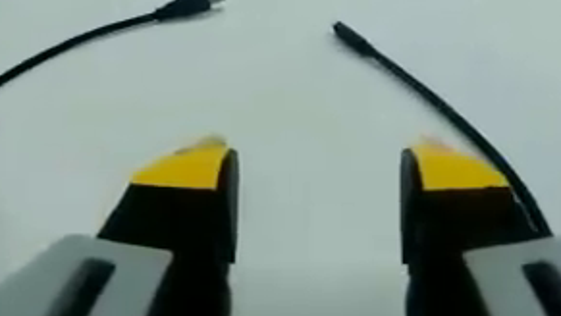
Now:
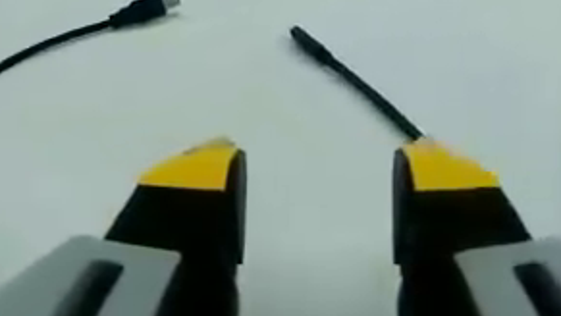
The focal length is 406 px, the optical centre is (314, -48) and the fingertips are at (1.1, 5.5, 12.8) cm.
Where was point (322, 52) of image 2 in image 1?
[365, 46]
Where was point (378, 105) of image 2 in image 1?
[428, 98]
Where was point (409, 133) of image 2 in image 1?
[450, 123]
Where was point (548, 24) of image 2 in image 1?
[560, 27]
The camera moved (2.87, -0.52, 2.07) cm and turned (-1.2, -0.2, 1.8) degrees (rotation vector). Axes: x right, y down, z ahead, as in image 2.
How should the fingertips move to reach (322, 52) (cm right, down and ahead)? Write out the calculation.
Match in image 1: (365, 46)
Lens distortion: small
Without the rotation = (365, 46) rotated by (1.2, 0.2, -1.8) degrees = (369, 35)
Shift in x = 369 - 322 = 47 px
Pixels from centre = 369 - 314 = 55 px
Depth = (focal length * move right - pixels from centre * move ahead) / shift = (406 * 2.87 - 55 * 2.07) / 47 = (1165.22 - 113.85) / 47 = 1051.37 / 47 = 22.4 cm
Right of the camera = (x - centre x) * depth / focal length = (322 - 314) * 22.4 / 406 = 0.4 cm
Down from the camera = (y - centre y) * depth / focal length = (52 - (-48)) * 22.4 / 406 = 5.5 cm
Offset = (right, down, depth) - fingertips = (0.4, 5.5, 22.4) - (1.1, 5.5, 12.8) = (-0.7, 0.0, 9.6) cm
Would the fingertips close on that exact spot? no
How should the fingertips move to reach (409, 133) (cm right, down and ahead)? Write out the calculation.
Match in image 1: (450, 123)
Lens distortion: too large to triangulate
Estimated depth ≈ 17.2 cm
Right of the camera ≈ 4.4 cm
Down from the camera ≈ 8.5 cm
Offset = (right, down, depth) - fingertips = (4.4, 8.5, 17.2) - (1.1, 5.5, 12.8) = (3.3, 3.0, 4.4) cm
Would the fingertips close on that exact spot? no
